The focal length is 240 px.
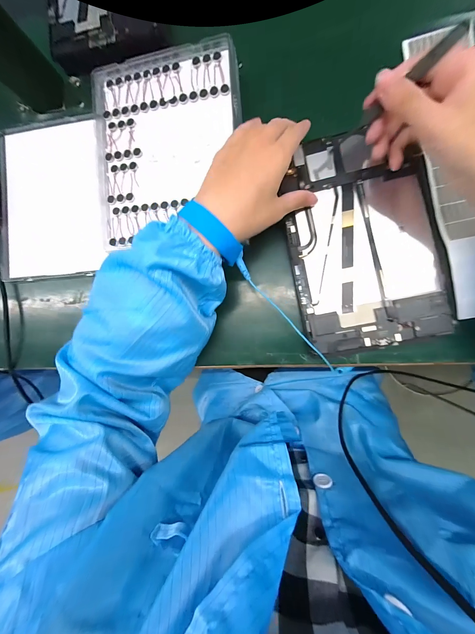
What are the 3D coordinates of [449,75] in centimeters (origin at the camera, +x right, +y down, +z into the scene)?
(16.4, -18.7, 19.0)

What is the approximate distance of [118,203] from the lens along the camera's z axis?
28.6cm

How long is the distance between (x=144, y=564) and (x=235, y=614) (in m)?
0.077

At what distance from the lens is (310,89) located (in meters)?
0.354

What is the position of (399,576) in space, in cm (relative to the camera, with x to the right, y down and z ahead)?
(11.5, 18.4, 17.4)

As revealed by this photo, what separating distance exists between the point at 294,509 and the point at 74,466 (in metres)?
0.179

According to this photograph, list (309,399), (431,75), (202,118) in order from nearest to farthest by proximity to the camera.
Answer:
1. (431,75)
2. (202,118)
3. (309,399)

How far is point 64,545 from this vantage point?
168 millimetres

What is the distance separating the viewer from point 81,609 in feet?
0.464

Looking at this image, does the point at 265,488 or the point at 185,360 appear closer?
the point at 265,488

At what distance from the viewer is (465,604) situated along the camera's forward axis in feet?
0.465

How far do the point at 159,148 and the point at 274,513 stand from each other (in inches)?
14.61

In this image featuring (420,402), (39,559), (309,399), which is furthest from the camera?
(420,402)

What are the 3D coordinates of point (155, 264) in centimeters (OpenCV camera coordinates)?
(-6.4, -4.1, 18.9)

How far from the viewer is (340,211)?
272 millimetres

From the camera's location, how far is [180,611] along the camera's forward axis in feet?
0.441

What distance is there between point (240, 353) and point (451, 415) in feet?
2.705

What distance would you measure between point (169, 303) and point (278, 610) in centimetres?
25.3

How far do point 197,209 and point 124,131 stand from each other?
177 mm

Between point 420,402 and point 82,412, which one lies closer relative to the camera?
point 82,412

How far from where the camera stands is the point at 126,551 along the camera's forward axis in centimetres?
17.3

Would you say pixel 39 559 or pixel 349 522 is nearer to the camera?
pixel 39 559

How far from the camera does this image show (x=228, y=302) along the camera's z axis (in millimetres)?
316
